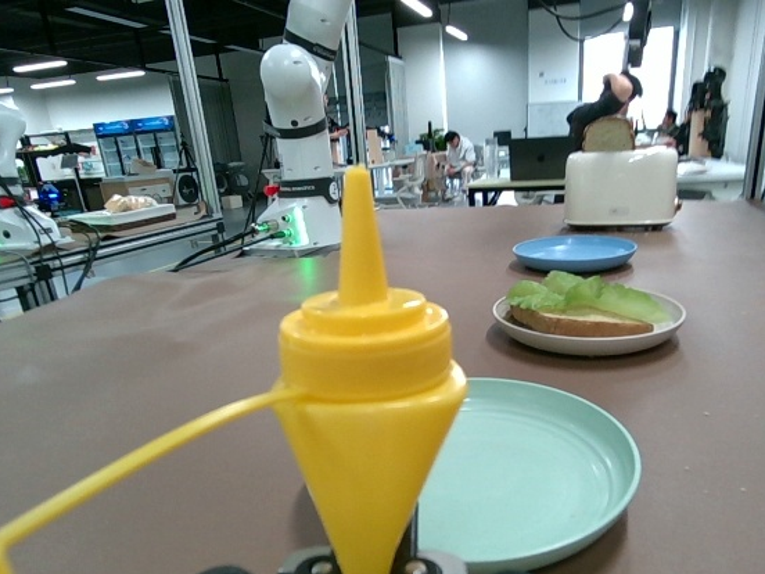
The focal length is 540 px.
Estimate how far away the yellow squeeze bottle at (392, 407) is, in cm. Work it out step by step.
True span: about 3.8 cm
Opposite edges: (289, 440), (466, 385)
Apparent span = sqrt((466 - 289)^2 + (440 - 385)^2) = 185 px
Depth = focal length * true span / apparent span = 540 * 3.8 / 185 = 11.1 cm
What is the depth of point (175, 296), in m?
0.838
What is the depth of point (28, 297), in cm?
141.1
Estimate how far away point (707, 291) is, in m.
0.694
